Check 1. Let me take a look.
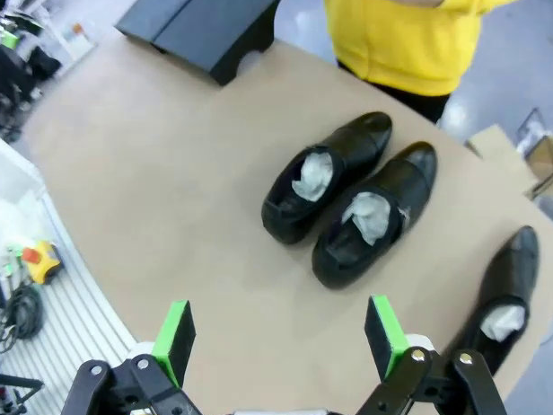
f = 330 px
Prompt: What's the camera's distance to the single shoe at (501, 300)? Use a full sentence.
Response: From where the picture was taken, the single shoe at (501, 300) is about 31.2 centimeters away.

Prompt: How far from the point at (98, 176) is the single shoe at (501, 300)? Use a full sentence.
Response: Measured point to point, the single shoe at (501, 300) and the point at (98, 176) are 70.3 centimeters apart.

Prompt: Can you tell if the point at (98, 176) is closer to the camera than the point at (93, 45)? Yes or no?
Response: yes

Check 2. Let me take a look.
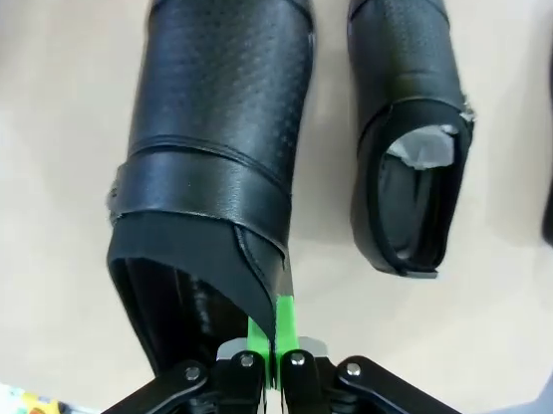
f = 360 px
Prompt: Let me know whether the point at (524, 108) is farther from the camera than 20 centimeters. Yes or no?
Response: yes

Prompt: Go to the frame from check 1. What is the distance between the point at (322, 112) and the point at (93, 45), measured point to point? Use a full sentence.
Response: The 3D distance between the point at (322, 112) and the point at (93, 45) comes to 286.2 centimeters.

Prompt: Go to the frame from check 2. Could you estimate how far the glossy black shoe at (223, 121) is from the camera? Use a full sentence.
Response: The camera depth at the glossy black shoe at (223, 121) is 10.9 centimeters.

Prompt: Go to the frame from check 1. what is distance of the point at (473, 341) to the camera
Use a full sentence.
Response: Measured from the camera, the point at (473, 341) is 31.3 centimeters away.

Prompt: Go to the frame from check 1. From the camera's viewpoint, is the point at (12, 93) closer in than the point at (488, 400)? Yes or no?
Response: no

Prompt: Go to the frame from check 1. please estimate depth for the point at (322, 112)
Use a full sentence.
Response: The camera sees the point at (322, 112) at a depth of 56.1 centimeters.

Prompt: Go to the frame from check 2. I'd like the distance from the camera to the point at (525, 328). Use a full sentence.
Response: The point at (525, 328) is at a depth of 35.6 centimeters.

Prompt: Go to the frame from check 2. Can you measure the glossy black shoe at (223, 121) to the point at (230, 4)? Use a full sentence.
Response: The distance from the glossy black shoe at (223, 121) to the point at (230, 4) is 4.2 centimeters.

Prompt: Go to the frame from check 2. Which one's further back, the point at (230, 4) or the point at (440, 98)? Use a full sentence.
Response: Measured from the camera, the farther of the point at (230, 4) and the point at (440, 98) is the point at (440, 98).

